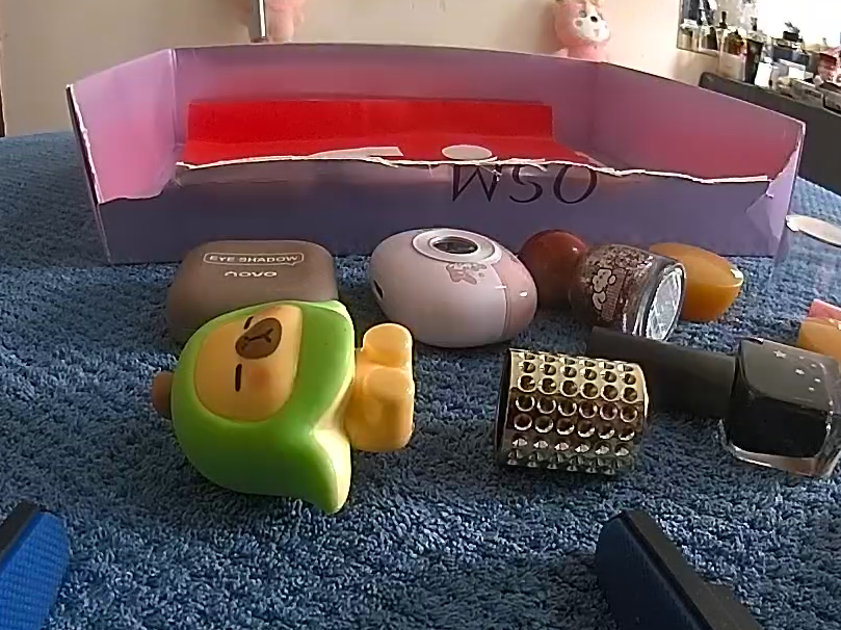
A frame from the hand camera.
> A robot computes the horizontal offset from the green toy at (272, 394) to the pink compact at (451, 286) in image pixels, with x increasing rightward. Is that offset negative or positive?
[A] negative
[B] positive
[B]
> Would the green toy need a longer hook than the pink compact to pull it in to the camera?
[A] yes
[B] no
[B]
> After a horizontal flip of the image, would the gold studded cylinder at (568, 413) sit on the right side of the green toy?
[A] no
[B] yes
[A]
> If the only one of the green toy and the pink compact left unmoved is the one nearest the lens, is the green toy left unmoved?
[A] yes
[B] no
[A]
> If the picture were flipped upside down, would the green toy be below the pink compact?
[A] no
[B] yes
[A]
